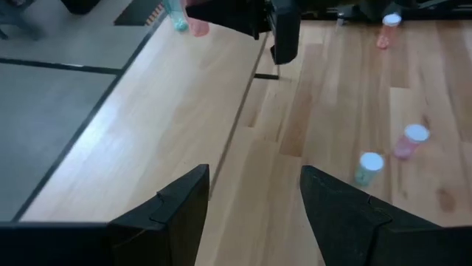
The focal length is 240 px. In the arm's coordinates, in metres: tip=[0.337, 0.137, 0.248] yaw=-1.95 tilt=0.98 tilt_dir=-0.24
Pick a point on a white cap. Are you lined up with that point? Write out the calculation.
White cap: at (417, 133)
Spot straight below the gripper: (285, 259)
Offset right in the picture ~ 0.188 m
Offset up in the picture ~ 0.132 m
Picture right, in the arm's axes = (cos(yaw), sin(yaw)) = (cos(-1.95), sin(-1.95)) = (-0.370, -0.929)
Picture up, in the arm's axes = (-sin(yaw), cos(yaw)) = (0.929, -0.370)
Move = offset right * picture right + offset up * picture up = 0.188 * (-0.370, -0.929) + 0.132 * (0.929, -0.370) = (0.053, -0.223) m
Target = tip + move = (0.337, 0.137) + (0.053, -0.223) = (0.390, -0.086) m
Length of the move = sqrt(0.053**2 + (-0.223)**2) = 0.229 m
Lined up (within 0.02 m)? 0.229 >= 0.02, so no
